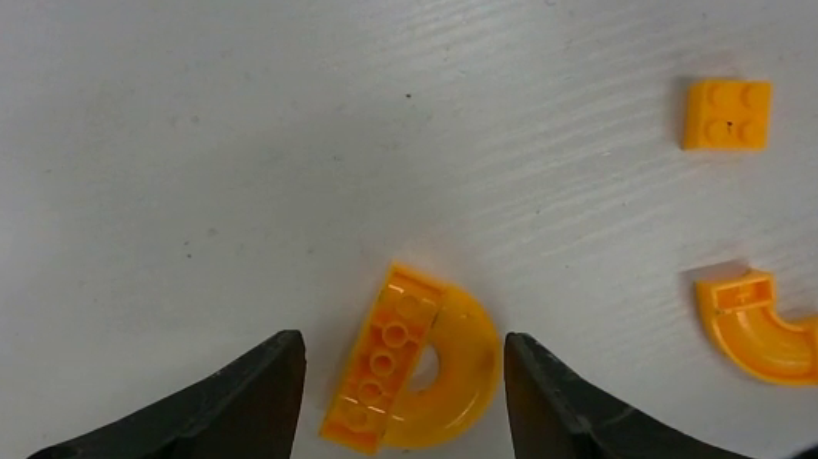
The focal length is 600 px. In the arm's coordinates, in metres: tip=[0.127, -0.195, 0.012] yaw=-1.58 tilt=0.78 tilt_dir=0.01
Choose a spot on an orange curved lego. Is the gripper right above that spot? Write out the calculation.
Orange curved lego: at (792, 353)
Where the gripper would land: (410, 342)
Error right in the image ~ 0.096 m
Error up in the image ~ -0.004 m
Image right, in the arm's axes = (cos(yaw), sin(yaw)) = (cos(-1.58), sin(-1.58)) = (-0.009, -1.000)
Image up, in the arm's axes = (-sin(yaw), cos(yaw)) = (1.000, -0.009)
Move = error right * image right + error up * image up = 0.096 * (-0.009, -1.000) + (-0.004) * (1.000, -0.009) = (-0.005, -0.096) m
Target = tip + move = (0.127, -0.195) + (-0.005, -0.096) = (0.122, -0.291) m
Length of the move = sqrt((-0.005)**2 + (-0.096)**2) = 0.096 m
Lined up (within 0.02 m)? 0.096 >= 0.02, so no
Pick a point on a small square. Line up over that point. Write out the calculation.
Small square: at (727, 117)
Where the gripper would land: (410, 342)
Error right in the image ~ 0.075 m
Error up in the image ~ 0.054 m
Image right, in the arm's axes = (cos(yaw), sin(yaw)) = (cos(-1.58), sin(-1.58)) = (-0.009, -1.000)
Image up, in the arm's axes = (-sin(yaw), cos(yaw)) = (1.000, -0.009)
Move = error right * image right + error up * image up = 0.075 * (-0.009, -1.000) + 0.054 * (1.000, -0.009) = (0.053, -0.075) m
Target = tip + move = (0.127, -0.195) + (0.053, -0.075) = (0.180, -0.270) m
Length of the move = sqrt(0.053**2 + (-0.075)**2) = 0.092 m
Already lined up (within 0.02 m)? 0.092 >= 0.02, so no
